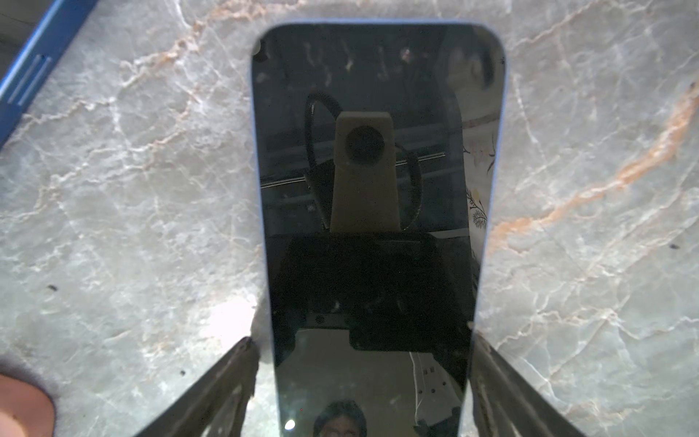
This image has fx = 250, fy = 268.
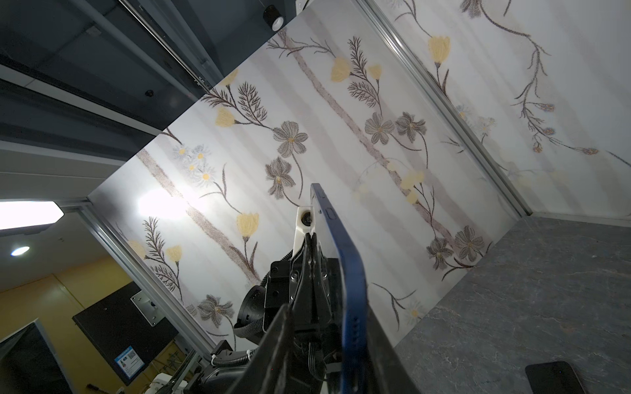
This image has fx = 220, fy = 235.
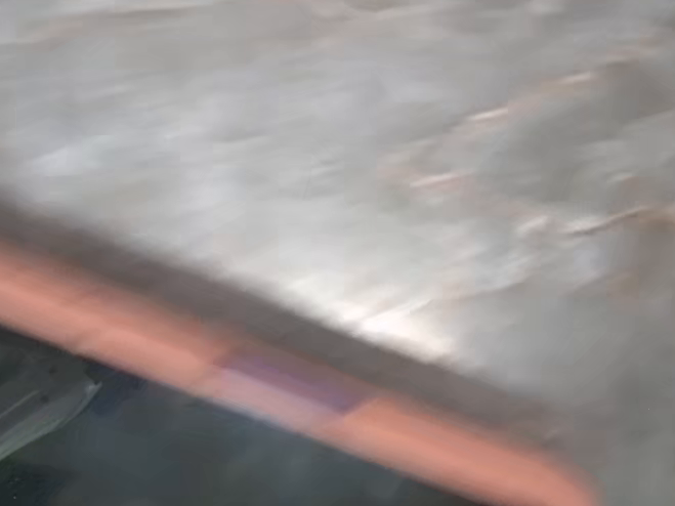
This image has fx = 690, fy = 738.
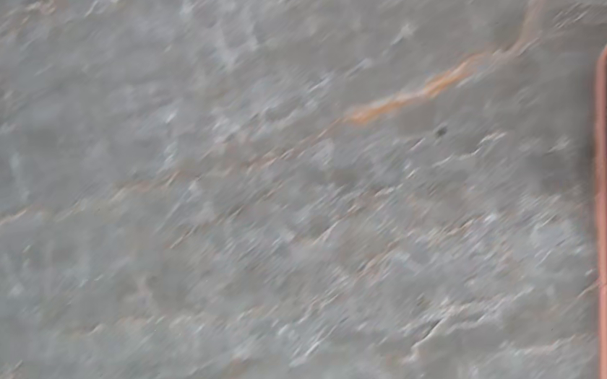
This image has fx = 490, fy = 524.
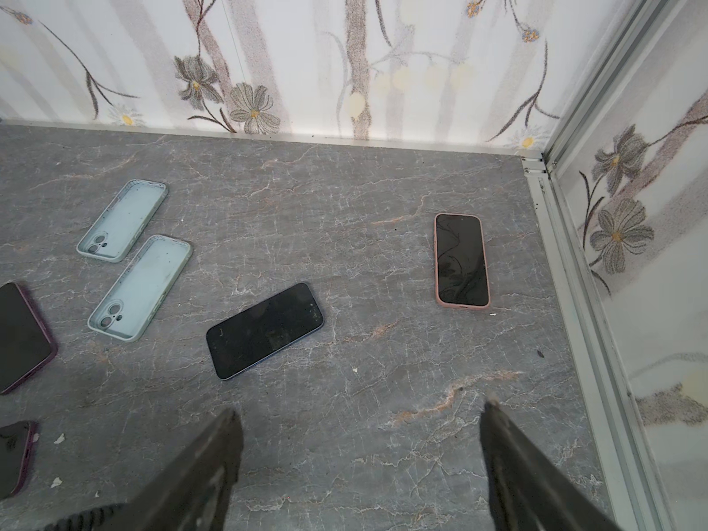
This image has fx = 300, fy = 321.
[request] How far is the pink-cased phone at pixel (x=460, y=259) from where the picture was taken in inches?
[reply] 17.5 inches.
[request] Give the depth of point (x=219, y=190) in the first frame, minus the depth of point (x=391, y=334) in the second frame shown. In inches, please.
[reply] -25.6 inches.
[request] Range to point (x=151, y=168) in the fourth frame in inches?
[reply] 9.8 inches.
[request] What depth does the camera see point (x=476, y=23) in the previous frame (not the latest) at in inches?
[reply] 7.9 inches.
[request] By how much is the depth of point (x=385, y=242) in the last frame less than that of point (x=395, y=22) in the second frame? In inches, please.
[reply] 8.2 inches.
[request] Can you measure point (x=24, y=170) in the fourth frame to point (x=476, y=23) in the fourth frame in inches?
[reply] 8.5 inches.
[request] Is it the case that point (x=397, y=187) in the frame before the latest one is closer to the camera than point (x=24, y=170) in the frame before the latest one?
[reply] Yes.
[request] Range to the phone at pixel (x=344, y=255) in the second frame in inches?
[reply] 2.9 inches.
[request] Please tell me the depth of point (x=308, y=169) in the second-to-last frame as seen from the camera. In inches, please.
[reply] 8.6 inches.
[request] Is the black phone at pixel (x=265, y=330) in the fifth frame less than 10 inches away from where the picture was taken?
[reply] No.
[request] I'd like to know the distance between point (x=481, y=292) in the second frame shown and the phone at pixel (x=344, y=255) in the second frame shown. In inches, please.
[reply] 29.2 inches.
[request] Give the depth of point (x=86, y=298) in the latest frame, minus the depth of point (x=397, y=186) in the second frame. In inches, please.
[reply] -11.9 inches.
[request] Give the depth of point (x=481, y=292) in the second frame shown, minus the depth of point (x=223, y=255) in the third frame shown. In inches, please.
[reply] 19.9 inches.
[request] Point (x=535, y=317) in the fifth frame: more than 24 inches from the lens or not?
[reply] No.
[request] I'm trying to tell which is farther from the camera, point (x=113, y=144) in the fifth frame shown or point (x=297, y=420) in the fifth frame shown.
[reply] Point (x=113, y=144) in the fifth frame shown.
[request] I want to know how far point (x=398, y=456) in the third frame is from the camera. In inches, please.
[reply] 4.3 inches.
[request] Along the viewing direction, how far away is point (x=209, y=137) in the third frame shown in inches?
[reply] 4.4 inches.
